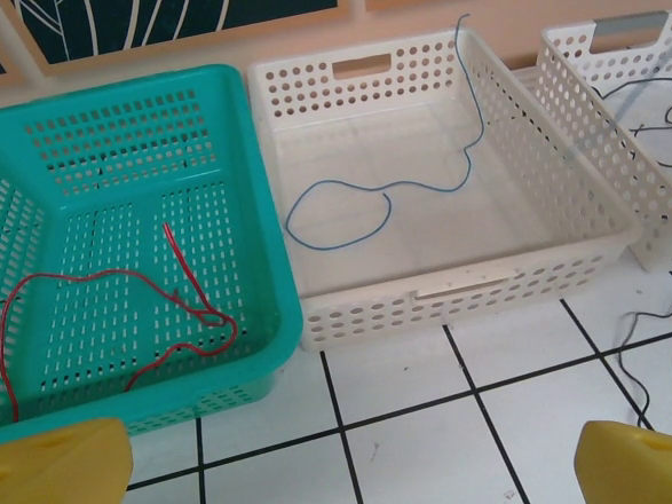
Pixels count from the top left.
The distance separating the white basket at (461,299) from the fingertips is 24.8 cm.
Only counting the approach direction, the green basket at (268,275) is forward of the fingertip plane by 19.3 cm.
To reach the green basket at (268,275), the hand has to go left.
